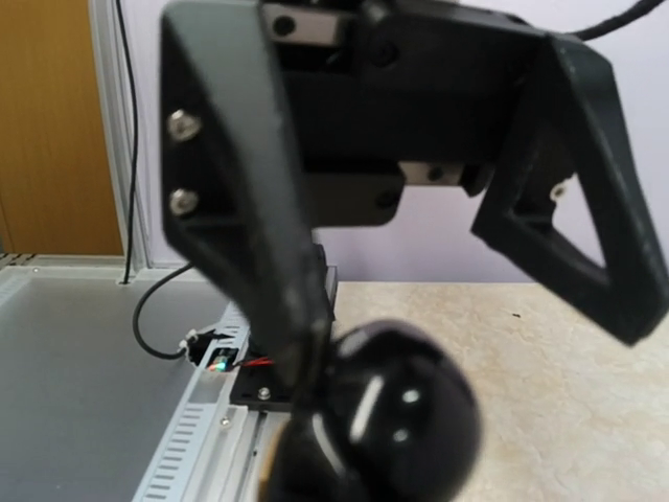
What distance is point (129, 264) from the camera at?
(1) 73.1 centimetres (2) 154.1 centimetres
(1)
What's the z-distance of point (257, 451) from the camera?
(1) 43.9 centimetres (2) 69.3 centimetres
(1)
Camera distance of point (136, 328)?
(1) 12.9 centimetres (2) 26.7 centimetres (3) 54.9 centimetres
(3)
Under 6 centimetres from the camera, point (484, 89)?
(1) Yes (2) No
(2)
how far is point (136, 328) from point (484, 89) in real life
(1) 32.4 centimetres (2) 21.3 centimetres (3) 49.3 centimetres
(3)
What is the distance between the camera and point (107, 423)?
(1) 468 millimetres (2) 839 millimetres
(1)
